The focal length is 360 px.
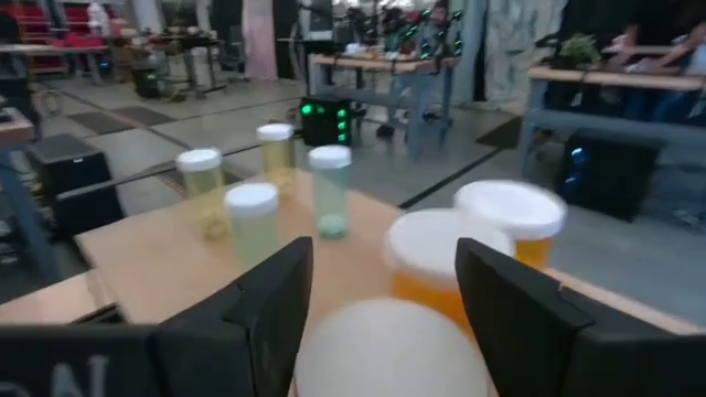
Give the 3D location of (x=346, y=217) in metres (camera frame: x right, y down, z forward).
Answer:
(-0.003, 0.015, 0.267)

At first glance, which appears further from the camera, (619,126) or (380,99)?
(380,99)

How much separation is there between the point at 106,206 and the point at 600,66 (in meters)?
3.078

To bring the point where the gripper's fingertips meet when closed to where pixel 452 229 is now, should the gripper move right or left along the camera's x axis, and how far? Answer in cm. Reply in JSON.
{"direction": "right", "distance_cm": 3.1}

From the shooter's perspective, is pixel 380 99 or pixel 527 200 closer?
pixel 527 200

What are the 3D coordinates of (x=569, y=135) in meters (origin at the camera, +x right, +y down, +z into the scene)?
(1.626, -0.460, 2.631)

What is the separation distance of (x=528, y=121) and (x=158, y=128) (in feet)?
11.625

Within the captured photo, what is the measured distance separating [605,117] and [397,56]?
64.36 inches

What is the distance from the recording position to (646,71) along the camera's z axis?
2.258m

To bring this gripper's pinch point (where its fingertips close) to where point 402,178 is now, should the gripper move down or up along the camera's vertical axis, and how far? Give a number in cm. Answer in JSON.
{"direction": "up", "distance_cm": 17.0}

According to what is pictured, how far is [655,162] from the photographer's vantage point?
2.085 metres

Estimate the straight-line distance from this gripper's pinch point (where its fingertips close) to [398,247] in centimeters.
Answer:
2.5

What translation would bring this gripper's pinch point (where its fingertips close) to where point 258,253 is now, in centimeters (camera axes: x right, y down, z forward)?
(-6.1, 1.2, 8.8)

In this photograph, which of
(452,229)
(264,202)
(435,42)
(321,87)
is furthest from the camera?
(321,87)

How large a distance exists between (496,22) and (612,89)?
1517mm

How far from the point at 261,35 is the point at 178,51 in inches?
49.16

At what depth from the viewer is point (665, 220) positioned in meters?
2.115

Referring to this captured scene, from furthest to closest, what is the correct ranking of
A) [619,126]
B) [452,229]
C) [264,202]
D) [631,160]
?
[619,126], [631,160], [264,202], [452,229]

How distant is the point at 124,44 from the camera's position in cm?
512.7

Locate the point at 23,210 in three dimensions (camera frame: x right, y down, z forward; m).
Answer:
(-1.047, 0.042, 1.136)

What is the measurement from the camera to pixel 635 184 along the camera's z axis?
7.091 feet

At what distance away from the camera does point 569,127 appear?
8.337 feet

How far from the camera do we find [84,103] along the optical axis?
14.520 ft

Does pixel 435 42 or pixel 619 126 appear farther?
pixel 435 42

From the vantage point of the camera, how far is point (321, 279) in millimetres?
218

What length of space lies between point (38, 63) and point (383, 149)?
4693mm

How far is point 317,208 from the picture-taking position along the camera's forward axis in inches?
10.32
